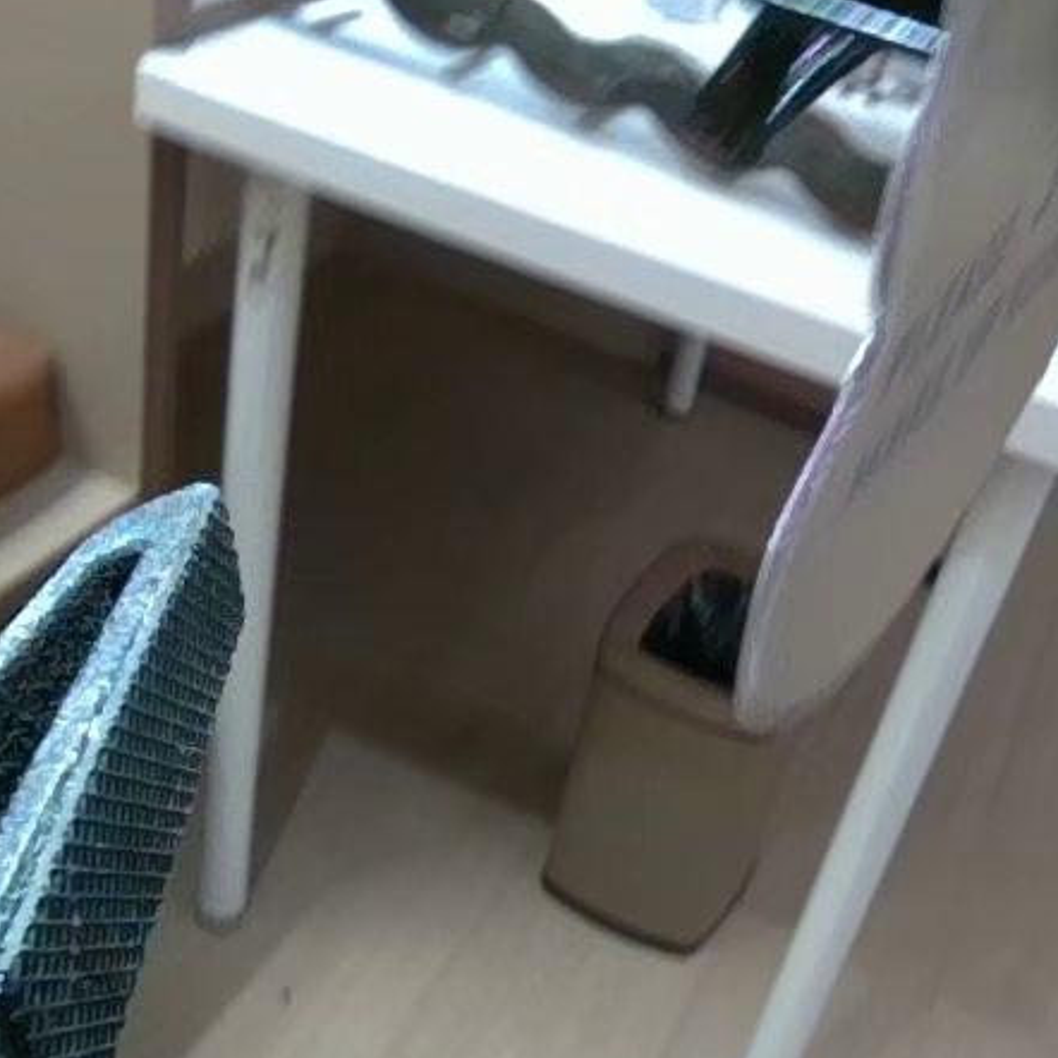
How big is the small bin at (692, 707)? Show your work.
Physical size ≈ 35.1 cm
Edge pixels: (634, 937), (733, 548)
Apparent size = √((733 − 634)² + (937 − 548)²) = 401 px
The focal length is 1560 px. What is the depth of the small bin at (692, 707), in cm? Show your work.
Distance = focal length × physical size / apparent size = 1560 × 35.1 / 401 = 136.5 cm
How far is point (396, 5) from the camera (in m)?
0.908
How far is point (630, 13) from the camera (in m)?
1.014
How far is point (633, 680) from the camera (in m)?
1.230
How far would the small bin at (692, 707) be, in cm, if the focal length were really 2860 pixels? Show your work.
Distance = focal length × physical size / apparent size = 2860 × 35.1 / 401 = 250.3 cm
